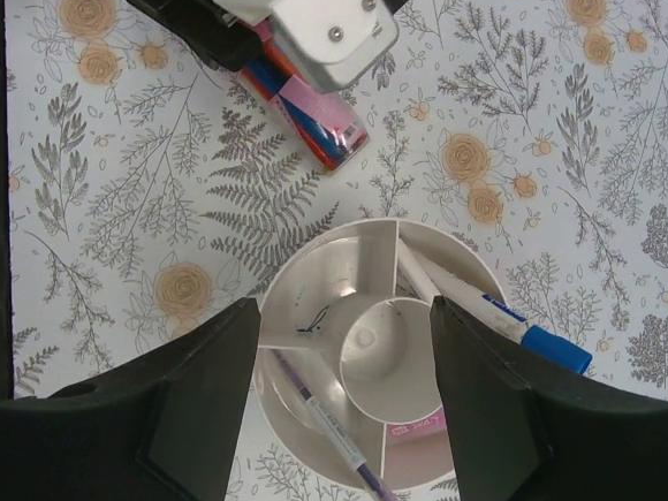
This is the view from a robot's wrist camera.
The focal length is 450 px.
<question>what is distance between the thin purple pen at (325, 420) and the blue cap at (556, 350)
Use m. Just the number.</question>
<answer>0.131</answer>
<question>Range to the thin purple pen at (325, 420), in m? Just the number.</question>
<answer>0.258</answer>
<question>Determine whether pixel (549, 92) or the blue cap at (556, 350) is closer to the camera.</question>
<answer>blue cap at (556, 350)</answer>
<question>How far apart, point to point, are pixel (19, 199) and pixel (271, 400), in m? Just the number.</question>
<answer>0.230</answer>
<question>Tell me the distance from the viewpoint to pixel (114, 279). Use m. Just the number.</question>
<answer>0.322</answer>
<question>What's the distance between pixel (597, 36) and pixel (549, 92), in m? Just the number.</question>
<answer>0.072</answer>
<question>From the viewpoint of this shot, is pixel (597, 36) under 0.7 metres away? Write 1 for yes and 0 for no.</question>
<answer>1</answer>
